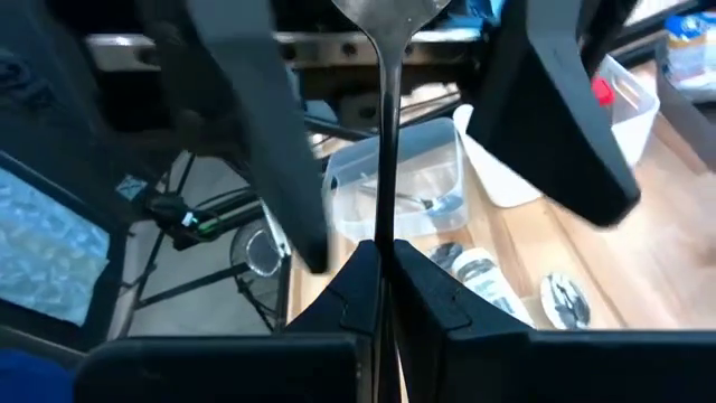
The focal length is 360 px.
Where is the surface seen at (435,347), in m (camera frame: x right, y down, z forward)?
(0.014, 0.026, 0.063)

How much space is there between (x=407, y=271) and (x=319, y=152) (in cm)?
64.7

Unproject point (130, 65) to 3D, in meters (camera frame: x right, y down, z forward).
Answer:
(-0.068, -0.040, 0.109)

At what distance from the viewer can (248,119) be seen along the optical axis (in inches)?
2.85

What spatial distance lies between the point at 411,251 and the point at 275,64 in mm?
56

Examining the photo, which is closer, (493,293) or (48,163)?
(493,293)

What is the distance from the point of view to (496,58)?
12.1 cm

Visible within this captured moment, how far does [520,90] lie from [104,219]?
3010 mm

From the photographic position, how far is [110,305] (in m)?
2.11

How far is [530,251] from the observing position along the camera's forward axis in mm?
415

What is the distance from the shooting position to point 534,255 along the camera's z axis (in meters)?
0.41

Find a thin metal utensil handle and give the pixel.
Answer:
[388,134]

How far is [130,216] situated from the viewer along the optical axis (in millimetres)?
637

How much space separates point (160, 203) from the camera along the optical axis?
0.65 metres

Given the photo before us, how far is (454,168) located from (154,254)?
242.2cm

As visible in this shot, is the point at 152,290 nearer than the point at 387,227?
No

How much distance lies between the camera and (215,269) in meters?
2.02

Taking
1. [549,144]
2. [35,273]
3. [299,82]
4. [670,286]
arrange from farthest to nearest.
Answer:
[35,273] > [670,286] > [299,82] > [549,144]
